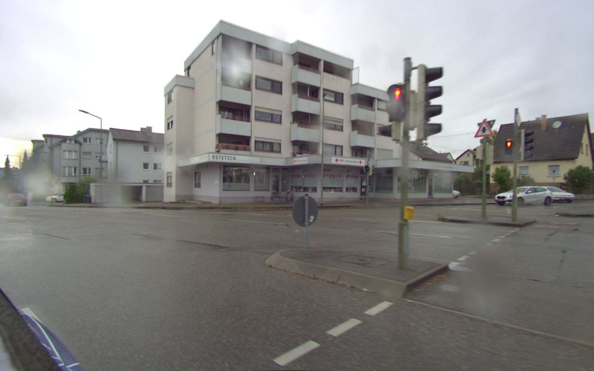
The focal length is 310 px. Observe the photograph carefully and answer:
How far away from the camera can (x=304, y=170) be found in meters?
28.3

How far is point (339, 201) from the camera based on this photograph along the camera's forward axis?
27.2m

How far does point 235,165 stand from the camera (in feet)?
88.7

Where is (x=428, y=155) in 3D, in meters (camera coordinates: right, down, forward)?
(27.79, -5.70, 63.28)

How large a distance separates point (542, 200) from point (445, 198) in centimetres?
1018

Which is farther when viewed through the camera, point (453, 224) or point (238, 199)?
point (238, 199)

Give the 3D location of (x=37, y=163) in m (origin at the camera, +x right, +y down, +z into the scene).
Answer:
(-51.13, -4.19, 61.95)

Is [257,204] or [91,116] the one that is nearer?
[257,204]

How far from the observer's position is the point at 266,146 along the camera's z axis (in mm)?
29234

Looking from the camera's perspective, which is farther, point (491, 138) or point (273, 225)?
point (491, 138)

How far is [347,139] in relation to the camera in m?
33.5

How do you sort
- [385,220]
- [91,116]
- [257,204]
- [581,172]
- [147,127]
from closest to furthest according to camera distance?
[385,220]
[257,204]
[91,116]
[581,172]
[147,127]

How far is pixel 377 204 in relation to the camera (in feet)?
79.6

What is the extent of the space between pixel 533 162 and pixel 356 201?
89.6 ft

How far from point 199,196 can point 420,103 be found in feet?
91.7

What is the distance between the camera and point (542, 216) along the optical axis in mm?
13869

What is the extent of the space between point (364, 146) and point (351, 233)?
83.2ft

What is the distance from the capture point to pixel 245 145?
2914 centimetres

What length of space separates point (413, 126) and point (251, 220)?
989cm

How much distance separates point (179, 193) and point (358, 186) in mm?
17853

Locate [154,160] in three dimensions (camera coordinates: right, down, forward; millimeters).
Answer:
(-21639, -3626, 48539)

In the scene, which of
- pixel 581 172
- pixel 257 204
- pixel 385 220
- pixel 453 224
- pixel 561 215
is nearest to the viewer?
pixel 453 224

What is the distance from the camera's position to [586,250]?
265 inches
